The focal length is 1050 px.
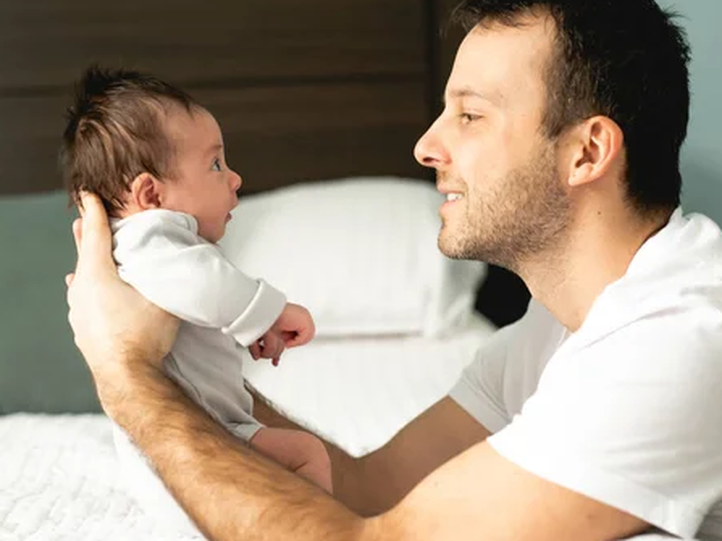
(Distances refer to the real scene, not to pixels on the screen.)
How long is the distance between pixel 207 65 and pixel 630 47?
1741 millimetres

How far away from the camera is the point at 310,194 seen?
251 cm

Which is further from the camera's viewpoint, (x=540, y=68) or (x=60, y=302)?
(x=60, y=302)

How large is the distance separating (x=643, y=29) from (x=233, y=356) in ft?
2.09

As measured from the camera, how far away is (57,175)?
2778mm

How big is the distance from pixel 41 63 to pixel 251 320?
1.79 meters

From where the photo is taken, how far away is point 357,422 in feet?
5.96

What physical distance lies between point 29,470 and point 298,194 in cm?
111

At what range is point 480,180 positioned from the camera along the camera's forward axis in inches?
51.0

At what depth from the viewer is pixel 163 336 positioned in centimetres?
121

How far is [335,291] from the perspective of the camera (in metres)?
2.32

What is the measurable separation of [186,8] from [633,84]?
5.86ft

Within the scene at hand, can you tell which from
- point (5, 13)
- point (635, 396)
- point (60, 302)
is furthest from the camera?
point (5, 13)

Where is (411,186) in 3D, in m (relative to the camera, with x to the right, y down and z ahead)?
(0.12, -0.20, 2.54)

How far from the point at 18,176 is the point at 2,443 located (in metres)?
1.21

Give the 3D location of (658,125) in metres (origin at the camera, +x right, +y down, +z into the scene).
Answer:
(0.35, -0.17, 1.24)

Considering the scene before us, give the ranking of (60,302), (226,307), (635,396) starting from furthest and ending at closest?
(60,302) → (226,307) → (635,396)

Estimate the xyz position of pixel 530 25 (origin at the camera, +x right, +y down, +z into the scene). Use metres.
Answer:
(0.21, -0.30, 1.27)

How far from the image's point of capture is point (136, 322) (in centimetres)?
121

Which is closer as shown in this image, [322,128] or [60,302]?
[60,302]

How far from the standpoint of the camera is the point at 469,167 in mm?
1305

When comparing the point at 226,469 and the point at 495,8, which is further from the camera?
the point at 495,8

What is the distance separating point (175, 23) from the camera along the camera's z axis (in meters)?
2.76
